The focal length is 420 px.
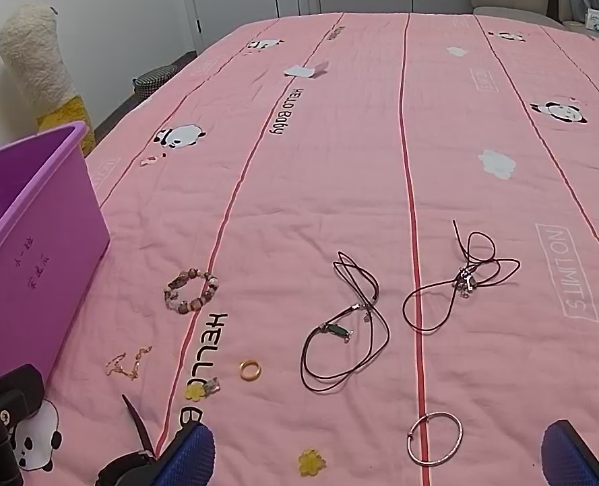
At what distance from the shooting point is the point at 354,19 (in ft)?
4.352

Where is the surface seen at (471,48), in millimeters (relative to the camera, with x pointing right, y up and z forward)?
(444, 570, 1005)

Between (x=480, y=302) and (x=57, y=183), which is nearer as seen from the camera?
(x=480, y=302)

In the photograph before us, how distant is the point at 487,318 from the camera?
1.246 ft

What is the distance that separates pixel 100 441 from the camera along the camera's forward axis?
1.138 feet

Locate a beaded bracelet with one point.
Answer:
(191, 291)

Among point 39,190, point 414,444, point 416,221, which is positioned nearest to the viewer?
point 414,444

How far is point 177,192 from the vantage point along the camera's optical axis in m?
0.632

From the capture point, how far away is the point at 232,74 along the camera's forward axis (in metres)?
1.009

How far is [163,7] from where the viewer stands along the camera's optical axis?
2560 mm

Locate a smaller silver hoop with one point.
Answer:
(434, 438)

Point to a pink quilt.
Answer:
[512, 239]

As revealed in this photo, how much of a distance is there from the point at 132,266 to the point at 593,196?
66.2 cm

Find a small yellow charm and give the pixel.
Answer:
(204, 388)

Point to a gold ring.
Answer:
[249, 370]

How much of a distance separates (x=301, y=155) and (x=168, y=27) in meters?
2.714

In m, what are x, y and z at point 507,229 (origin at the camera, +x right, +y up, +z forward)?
(0.256, 0.025, 0.471)

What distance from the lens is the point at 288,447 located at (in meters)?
0.321

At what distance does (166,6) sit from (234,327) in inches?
118.38

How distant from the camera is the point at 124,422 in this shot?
1.188 feet

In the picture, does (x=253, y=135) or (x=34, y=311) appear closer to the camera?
(x=34, y=311)

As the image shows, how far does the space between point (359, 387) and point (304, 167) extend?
0.369 m
